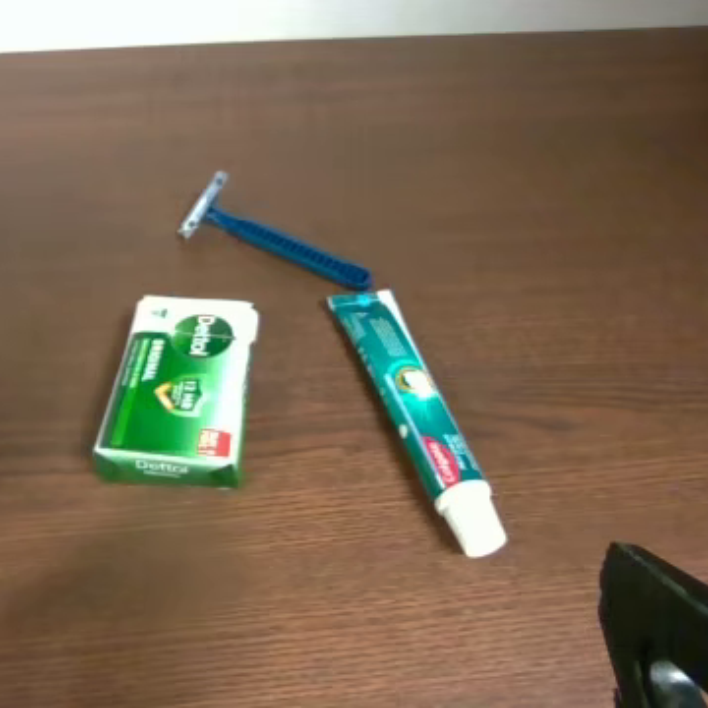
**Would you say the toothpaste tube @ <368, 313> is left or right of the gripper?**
right

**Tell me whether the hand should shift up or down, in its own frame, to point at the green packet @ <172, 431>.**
down

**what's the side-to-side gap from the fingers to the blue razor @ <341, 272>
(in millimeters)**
right by 40

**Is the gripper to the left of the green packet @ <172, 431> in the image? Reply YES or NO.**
NO

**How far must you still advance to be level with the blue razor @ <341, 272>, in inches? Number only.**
10.2

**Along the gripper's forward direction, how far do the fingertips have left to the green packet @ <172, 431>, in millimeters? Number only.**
146

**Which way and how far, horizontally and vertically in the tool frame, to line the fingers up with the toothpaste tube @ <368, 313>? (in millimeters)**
right by 51, then down by 44

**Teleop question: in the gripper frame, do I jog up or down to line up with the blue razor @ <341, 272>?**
down

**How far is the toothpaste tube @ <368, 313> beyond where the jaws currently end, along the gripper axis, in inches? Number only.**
9.0

